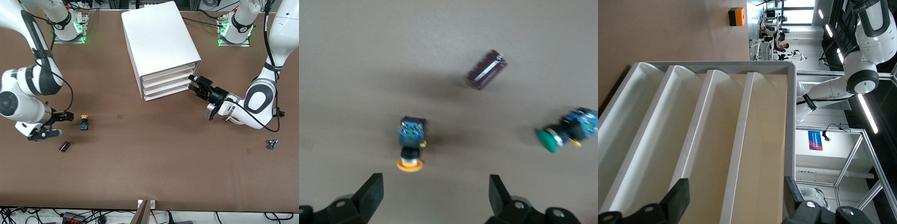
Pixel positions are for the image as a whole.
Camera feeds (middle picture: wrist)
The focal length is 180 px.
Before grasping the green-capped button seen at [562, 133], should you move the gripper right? Yes.
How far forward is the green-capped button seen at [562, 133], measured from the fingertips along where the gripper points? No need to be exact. About 10 cm.
